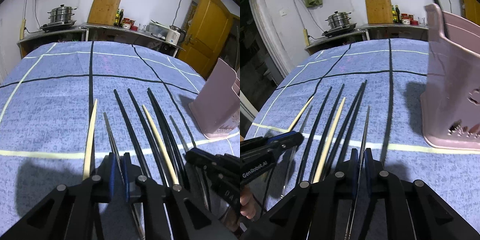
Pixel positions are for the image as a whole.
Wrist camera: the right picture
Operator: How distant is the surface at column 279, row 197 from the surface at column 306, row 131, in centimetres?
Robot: approx. 11.7 centimetres
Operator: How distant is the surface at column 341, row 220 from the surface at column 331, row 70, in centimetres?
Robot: approx. 32.2 centimetres
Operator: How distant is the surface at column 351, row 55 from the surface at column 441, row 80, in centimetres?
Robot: approx. 32.8 centimetres
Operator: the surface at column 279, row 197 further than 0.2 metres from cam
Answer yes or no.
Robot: no
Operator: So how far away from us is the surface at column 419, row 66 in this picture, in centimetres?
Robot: approx. 21.2 centimetres
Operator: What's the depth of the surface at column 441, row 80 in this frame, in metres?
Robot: approx. 0.072 metres
